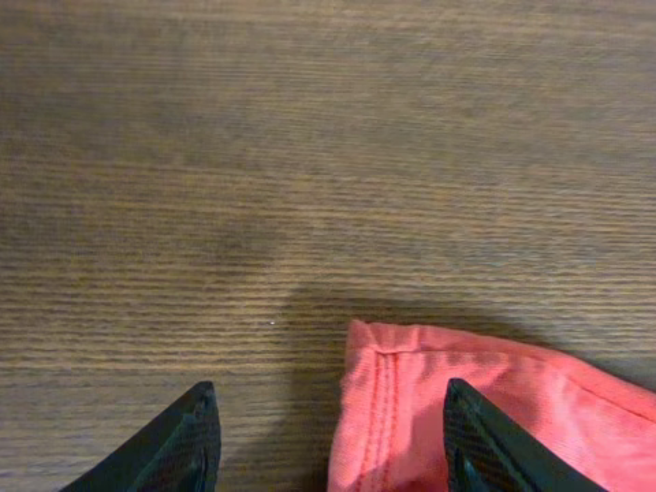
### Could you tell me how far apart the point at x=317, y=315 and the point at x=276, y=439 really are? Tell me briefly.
Estimated: 0.042 m.

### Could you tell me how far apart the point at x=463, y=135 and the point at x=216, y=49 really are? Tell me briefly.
Estimated: 0.094 m.

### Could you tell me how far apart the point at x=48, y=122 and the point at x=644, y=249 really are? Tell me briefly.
Estimated: 0.218 m.

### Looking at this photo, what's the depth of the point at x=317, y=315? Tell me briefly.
Looks like 0.149 m.

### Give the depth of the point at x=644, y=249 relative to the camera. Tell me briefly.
0.166 m or so.

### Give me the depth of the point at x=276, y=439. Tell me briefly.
It's 0.143 m away.

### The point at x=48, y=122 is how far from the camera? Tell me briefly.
Depth: 0.146 m.

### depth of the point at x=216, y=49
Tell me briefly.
Looks like 0.156 m.

